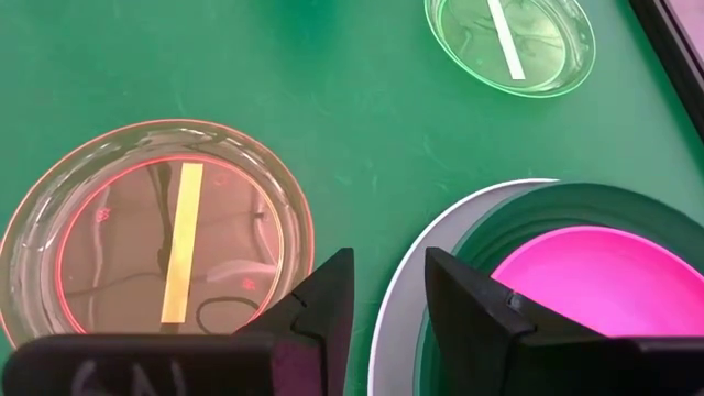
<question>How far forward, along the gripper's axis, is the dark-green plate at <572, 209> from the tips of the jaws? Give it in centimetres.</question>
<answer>Around 10.8 centimetres.</answer>
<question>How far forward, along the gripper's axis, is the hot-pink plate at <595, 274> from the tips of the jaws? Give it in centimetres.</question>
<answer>Around 9.2 centimetres.</answer>
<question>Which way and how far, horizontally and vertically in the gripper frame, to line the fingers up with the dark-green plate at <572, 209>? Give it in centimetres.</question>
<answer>12.3 centimetres to the right, then 2.7 centimetres down.</answer>
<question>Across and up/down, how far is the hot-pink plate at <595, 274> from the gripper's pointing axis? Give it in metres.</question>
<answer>0.136 metres to the right, then 0.063 metres down.</answer>
